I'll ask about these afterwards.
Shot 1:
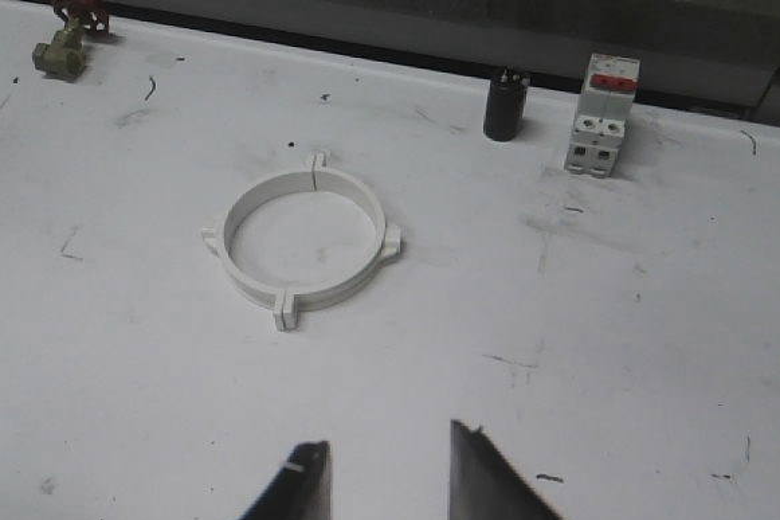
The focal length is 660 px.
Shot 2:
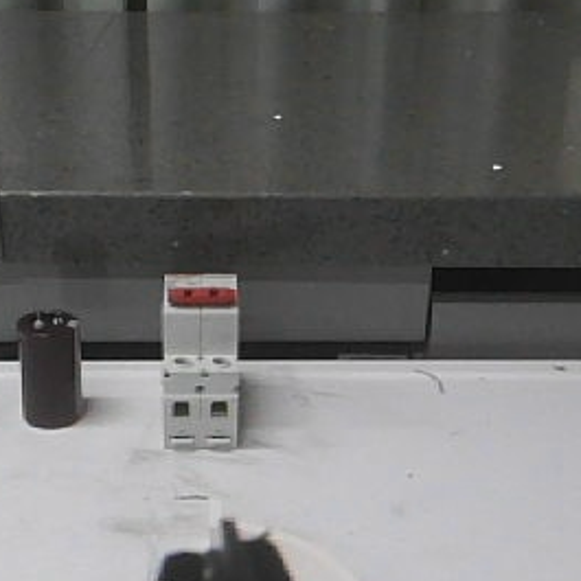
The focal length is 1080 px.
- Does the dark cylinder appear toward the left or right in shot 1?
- right
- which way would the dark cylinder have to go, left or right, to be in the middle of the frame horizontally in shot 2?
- right
